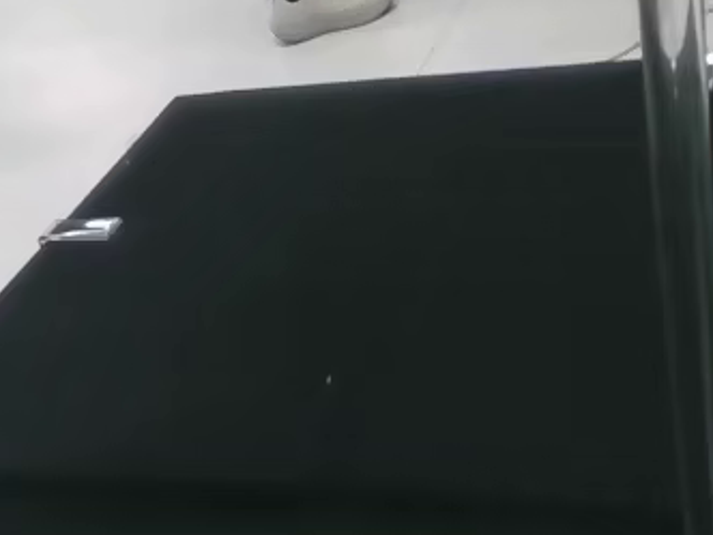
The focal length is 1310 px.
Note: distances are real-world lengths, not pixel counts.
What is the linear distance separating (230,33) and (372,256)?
241.0 centimetres

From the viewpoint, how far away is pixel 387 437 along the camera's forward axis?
1.743 feet

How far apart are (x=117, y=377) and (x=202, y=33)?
2.470m

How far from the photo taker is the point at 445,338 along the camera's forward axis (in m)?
0.574

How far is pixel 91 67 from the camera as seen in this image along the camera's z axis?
119.24 inches

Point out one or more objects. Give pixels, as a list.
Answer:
- rod [684, 250]

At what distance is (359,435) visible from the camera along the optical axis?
537mm

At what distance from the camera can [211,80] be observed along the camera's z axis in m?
2.790

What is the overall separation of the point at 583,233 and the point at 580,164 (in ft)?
0.202

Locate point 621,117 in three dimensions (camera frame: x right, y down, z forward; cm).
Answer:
(14.0, -7.9, 68.4)

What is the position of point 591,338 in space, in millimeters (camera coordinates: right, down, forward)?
(99, 30, 546)

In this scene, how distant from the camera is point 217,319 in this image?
63.8 cm

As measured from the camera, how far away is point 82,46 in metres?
3.153

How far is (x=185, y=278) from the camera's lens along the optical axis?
2.216ft

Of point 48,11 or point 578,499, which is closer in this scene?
point 578,499

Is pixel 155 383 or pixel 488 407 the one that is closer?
pixel 488 407

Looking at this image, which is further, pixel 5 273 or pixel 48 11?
pixel 48 11

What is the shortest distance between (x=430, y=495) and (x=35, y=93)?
265.3cm
